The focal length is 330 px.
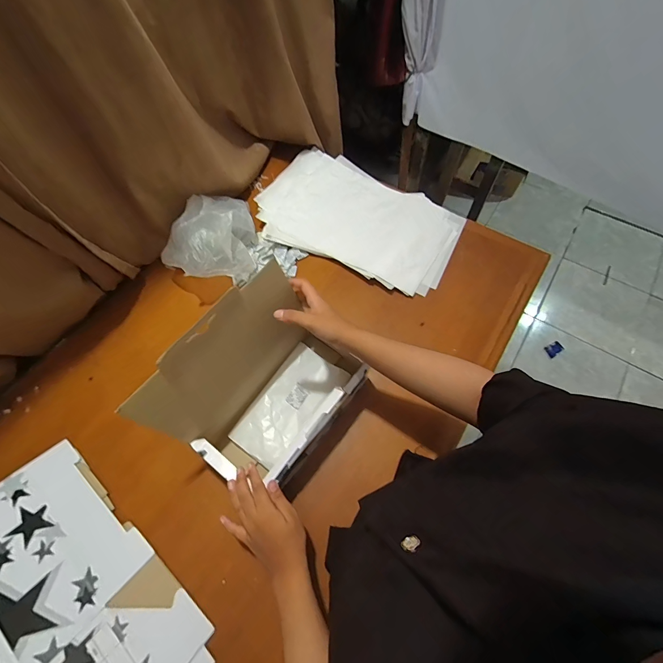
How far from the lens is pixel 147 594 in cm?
49.8

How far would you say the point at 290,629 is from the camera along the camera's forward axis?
15.18 inches

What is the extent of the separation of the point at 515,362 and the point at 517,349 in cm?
5.7

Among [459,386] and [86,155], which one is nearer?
[459,386]

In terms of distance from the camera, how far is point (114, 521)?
1.781ft

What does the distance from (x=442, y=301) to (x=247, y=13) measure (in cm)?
64.5

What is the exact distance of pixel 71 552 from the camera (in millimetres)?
517

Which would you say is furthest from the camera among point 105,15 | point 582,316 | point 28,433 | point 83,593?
point 582,316

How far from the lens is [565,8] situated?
1.970 feet

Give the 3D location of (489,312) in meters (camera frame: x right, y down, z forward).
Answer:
(0.336, -0.040, 0.701)

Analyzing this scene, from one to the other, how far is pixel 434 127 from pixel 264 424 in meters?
0.938

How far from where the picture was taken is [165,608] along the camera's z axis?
49.1cm

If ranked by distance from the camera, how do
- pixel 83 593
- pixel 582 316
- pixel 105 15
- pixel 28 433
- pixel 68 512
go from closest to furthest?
pixel 105 15 → pixel 83 593 → pixel 68 512 → pixel 28 433 → pixel 582 316

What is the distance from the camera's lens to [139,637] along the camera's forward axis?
1.544 ft

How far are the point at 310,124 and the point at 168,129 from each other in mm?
359

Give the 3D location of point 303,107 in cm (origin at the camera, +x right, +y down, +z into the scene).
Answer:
(-6.3, -50.4, 74.6)

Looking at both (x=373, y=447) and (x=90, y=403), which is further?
(x=90, y=403)

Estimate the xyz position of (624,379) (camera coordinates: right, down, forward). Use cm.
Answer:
(115.0, 19.0, 129.6)

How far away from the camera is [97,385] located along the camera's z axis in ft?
2.174

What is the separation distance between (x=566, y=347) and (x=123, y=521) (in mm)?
1555

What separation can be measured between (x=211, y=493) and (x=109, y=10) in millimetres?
698

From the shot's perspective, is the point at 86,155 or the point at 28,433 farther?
the point at 28,433
